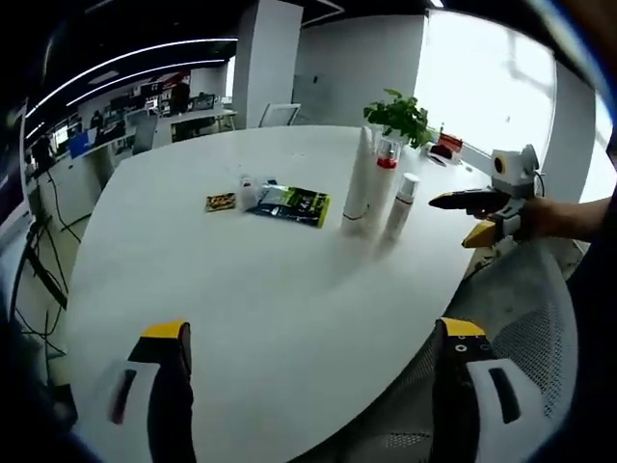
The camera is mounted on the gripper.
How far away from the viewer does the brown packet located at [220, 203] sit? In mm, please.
It's 394 mm away.
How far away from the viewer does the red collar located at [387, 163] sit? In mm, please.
It's 308 mm away.
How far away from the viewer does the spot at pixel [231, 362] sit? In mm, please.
It's 167 mm away.
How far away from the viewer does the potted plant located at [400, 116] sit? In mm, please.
It's 839 mm away.
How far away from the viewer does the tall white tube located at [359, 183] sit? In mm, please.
It's 297 mm away.
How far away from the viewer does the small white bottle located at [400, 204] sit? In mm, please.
It's 309 mm away.
